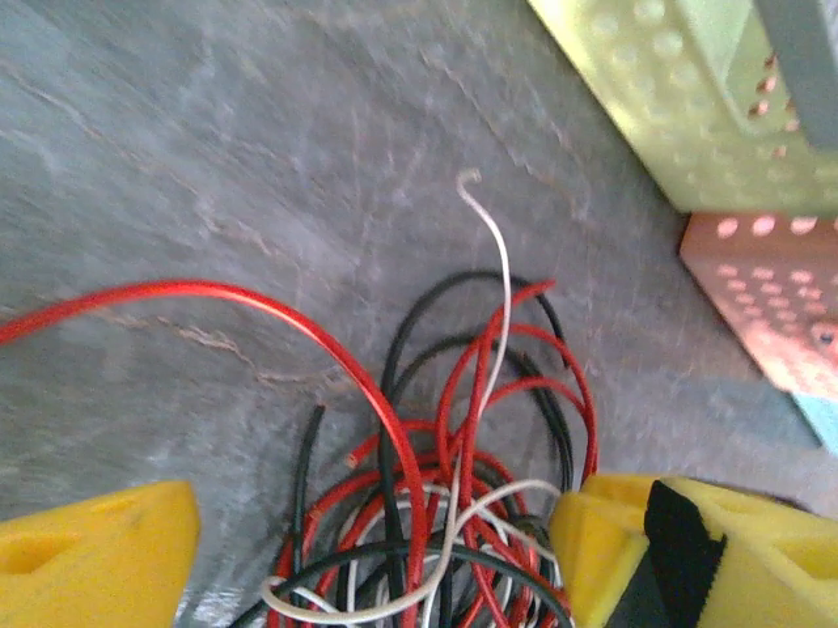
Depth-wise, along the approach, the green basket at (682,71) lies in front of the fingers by 122 millimetres.
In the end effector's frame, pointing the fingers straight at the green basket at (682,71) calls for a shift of 88 millimetres to the right and 71 millimetres up.
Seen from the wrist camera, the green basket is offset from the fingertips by 88 millimetres to the right.
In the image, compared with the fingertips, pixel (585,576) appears lower.
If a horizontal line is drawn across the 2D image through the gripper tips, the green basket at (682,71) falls above it.
